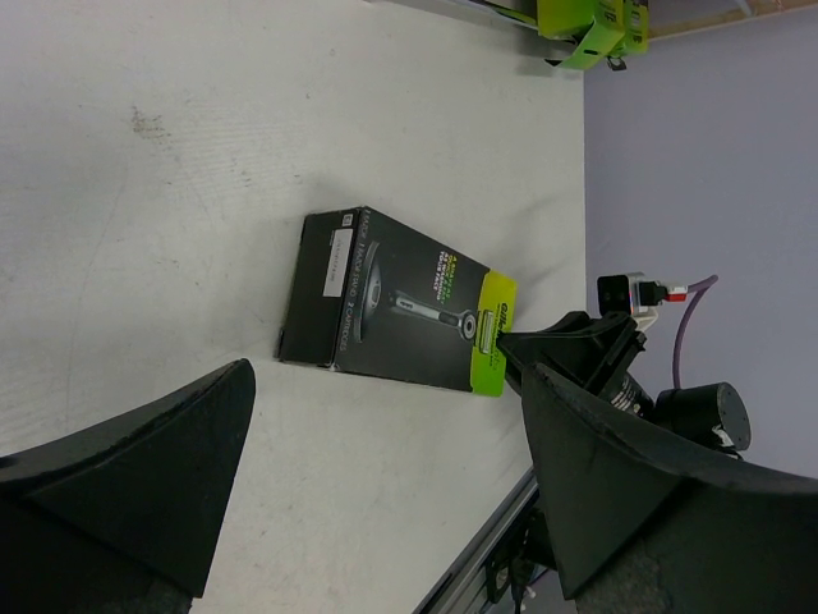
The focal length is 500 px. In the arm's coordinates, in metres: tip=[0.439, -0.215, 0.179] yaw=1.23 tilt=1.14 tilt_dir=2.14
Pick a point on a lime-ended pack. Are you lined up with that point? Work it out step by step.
Lime-ended pack: pixel (387, 303)
Spot straight below the gripper: (138, 328)
Error right in the picture ≈ 0.124 m
Error up in the picture ≈ 0.009 m
Picture right, in the arm's axes = (cos(yaw), sin(yaw)) = (cos(1.23), sin(1.23)) = (0.334, 0.942)
Picture up, in the arm's axes = (-sin(yaw), cos(yaw)) = (-0.942, 0.334)
Move = error right * picture right + error up * picture up = 0.124 * (0.334, 0.942) + 0.009 * (-0.942, 0.334) = (0.033, 0.120) m
Goal = tip + move = (0.439, -0.215) + (0.033, 0.120) = (0.472, -0.095) m
Distance to move = sqrt(0.033^2 + 0.120^2) = 0.124 m
Lined up (within 0.02 m)? 0.124 >= 0.02, so no
